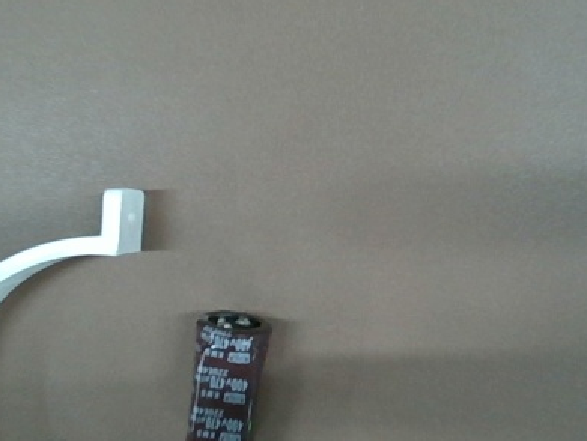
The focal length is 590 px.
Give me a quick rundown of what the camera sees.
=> A dark brown cylindrical capacitor with pale printed markings sits at the bottom of the frame, partly cut off. A curved white piece with a squared-off end comes in from the left edge. The rest is a plain brown surface.
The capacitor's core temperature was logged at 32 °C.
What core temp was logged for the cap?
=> 32 °C
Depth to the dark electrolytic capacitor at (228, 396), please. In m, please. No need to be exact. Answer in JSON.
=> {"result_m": 0.21}
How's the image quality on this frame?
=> It's a bit soft and grainy, with dull, muted lighting.
